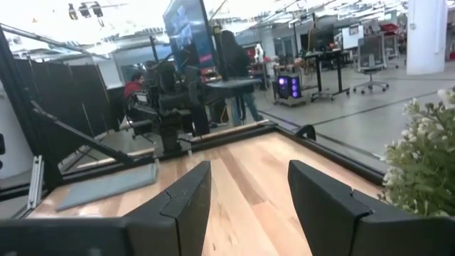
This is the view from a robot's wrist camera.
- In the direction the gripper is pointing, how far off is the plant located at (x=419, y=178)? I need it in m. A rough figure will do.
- 0.04 meters
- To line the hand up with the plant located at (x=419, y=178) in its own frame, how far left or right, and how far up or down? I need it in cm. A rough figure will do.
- 13 centimeters to the right, 3 centimeters down
